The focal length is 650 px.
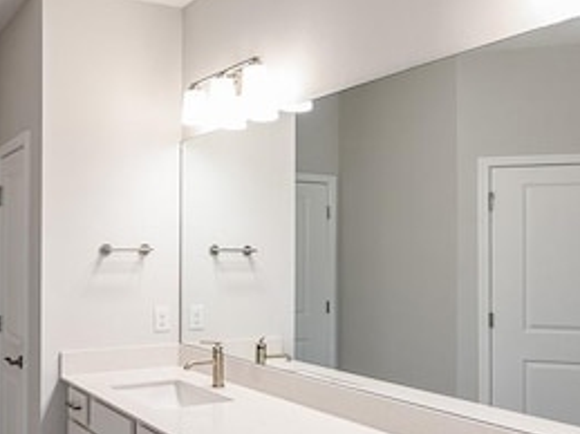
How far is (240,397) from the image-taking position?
2411 mm

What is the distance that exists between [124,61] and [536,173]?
1855mm

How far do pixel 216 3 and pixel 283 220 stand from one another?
1.05m

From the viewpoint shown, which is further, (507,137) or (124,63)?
(124,63)

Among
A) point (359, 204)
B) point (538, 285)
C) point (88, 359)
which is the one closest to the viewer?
point (538, 285)

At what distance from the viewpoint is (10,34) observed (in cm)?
316

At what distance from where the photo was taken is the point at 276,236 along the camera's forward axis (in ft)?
8.45

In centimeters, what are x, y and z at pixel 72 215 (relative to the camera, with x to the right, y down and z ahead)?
(-94, -1, 268)

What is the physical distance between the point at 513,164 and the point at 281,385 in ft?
3.72

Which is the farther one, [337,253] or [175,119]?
[175,119]

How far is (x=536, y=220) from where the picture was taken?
5.82ft

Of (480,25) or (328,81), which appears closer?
(480,25)

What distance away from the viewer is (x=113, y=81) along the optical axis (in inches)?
112

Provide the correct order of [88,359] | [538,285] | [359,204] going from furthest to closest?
[88,359], [359,204], [538,285]

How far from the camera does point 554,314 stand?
1.75 meters

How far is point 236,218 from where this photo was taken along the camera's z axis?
2806 mm

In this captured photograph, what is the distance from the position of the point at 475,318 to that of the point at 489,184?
1.20 feet

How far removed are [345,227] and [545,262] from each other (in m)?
0.67

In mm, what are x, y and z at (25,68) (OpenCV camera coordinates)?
(-1228, -695, 2878)

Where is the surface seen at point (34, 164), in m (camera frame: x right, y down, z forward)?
(-1.11, -0.23, 2.67)

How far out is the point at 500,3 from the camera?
184 centimetres

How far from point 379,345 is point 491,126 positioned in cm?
73

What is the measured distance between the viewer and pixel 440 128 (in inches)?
80.0
